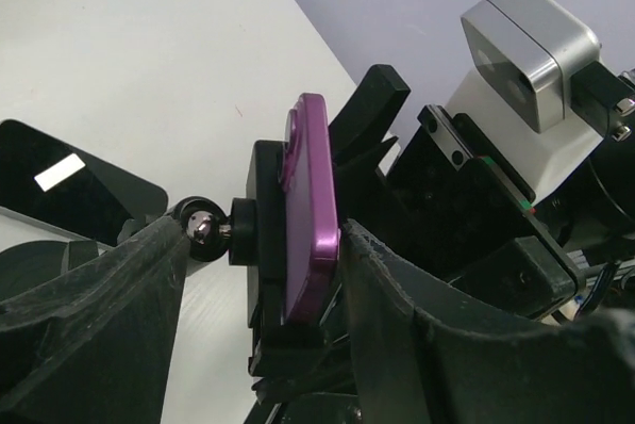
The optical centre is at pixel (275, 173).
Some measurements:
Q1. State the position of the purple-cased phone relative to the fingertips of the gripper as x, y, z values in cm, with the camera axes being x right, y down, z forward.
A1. (1.4, -1.3, -1.4)

